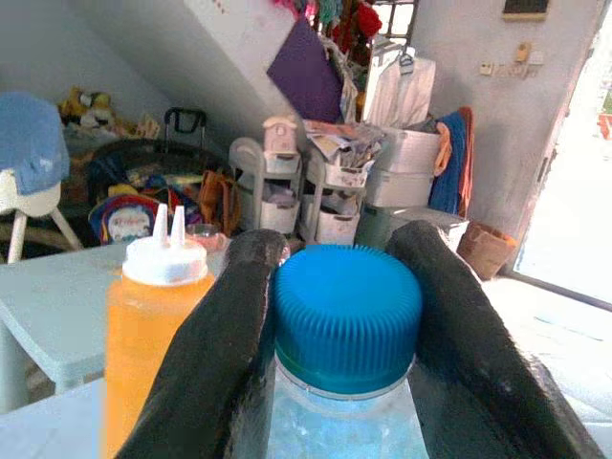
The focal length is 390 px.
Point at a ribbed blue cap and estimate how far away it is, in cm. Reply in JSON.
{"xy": [347, 301], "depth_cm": 6.9}
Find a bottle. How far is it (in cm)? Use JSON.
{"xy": [166, 279], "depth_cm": 18.4}
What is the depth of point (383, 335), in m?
0.066
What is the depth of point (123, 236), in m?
1.387
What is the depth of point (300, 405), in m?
0.077
